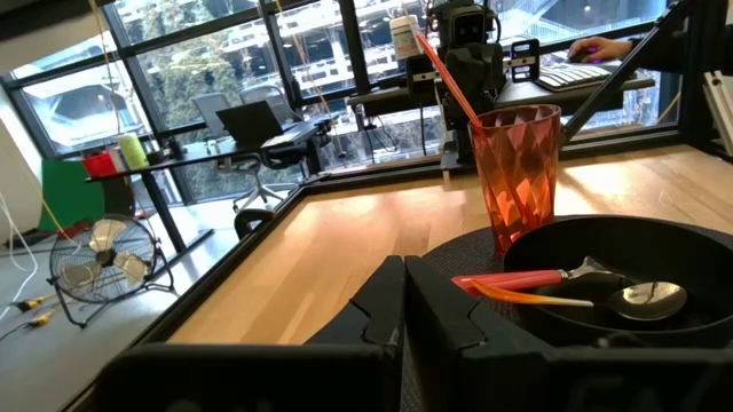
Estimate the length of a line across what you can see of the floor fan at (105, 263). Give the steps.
Real size ≈ 54.4 cm
Endpoints: (90, 225), (120, 300)
Apparent size = √((120 - 90)² + (300 - 225)²) = 81 px
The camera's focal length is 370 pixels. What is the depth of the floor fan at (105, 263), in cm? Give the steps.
Distance from the camera = focal length × real size / apparent size = 370 × 54.4 / 81 = 248.5 cm
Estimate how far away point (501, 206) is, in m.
0.394
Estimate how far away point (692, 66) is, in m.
0.574
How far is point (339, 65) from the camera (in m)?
3.244
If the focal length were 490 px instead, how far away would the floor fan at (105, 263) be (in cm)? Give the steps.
Distance from the camera = focal length × real size / apparent size = 490 × 54.4 / 81 = 329.1 cm
